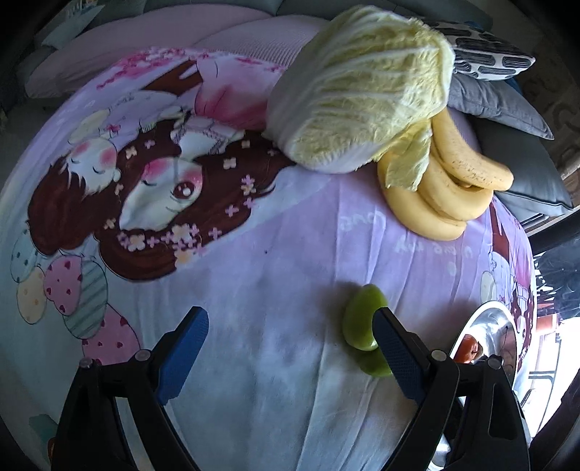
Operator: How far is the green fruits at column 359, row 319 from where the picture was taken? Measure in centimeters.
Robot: The green fruits at column 359, row 319 sits about 15.6cm away.
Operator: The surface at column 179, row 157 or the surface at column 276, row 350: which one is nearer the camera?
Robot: The surface at column 276, row 350, I think.
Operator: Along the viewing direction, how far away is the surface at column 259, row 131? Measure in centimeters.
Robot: 21.5cm from the camera.
